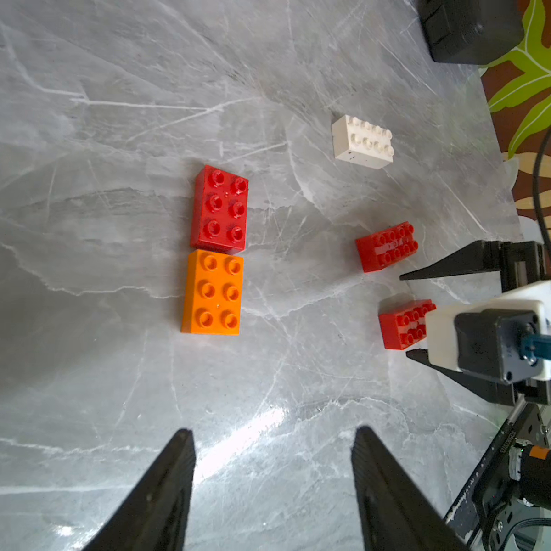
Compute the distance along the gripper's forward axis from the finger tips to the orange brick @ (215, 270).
10.8 centimeters
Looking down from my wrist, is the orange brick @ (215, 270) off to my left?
yes
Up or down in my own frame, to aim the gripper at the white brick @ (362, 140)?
up
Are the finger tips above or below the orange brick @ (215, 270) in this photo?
below
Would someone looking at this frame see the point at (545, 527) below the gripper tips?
yes
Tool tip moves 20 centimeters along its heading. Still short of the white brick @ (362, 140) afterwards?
yes
